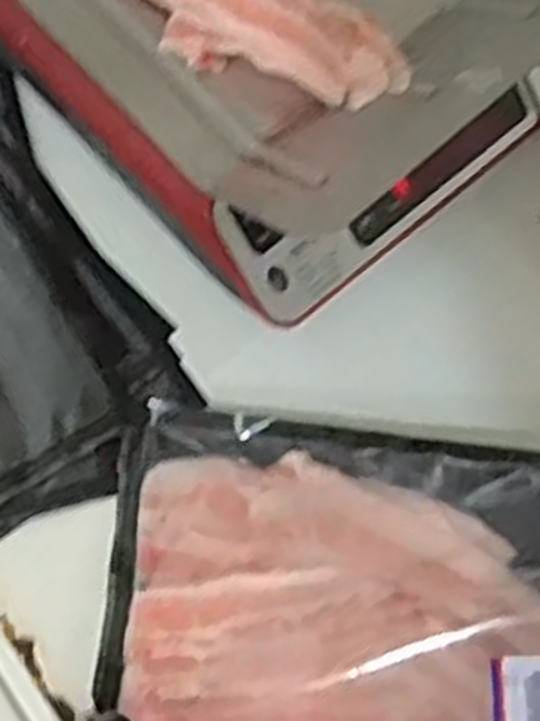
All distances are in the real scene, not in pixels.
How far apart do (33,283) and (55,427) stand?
84mm

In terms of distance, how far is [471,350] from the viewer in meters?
0.625

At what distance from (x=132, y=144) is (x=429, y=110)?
0.498 ft

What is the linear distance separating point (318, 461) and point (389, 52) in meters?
0.210

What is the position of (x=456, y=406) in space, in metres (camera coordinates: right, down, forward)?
(0.105, 0.025, 0.617)

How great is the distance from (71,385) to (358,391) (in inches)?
6.40

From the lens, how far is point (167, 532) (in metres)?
0.545

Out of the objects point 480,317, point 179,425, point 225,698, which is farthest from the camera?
point 480,317

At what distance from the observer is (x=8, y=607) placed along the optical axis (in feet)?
1.735

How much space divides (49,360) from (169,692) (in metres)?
0.184

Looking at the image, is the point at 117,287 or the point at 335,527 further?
the point at 117,287

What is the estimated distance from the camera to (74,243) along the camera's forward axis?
60.6 centimetres

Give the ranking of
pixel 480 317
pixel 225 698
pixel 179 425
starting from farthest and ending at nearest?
1. pixel 480 317
2. pixel 179 425
3. pixel 225 698

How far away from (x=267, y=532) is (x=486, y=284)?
20.1 centimetres

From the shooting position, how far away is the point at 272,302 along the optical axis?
55.2 cm

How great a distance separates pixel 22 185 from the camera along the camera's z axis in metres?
0.615

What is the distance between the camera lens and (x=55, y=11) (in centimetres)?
53.5

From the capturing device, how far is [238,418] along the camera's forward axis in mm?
571

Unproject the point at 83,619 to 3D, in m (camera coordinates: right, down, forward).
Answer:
(-0.093, 0.128, 0.528)

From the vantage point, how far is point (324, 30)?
51.4 centimetres

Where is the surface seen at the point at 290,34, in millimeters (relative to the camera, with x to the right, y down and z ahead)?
(10, -157, 507)

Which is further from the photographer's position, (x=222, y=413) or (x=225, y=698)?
(x=222, y=413)

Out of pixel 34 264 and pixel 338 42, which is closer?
pixel 338 42
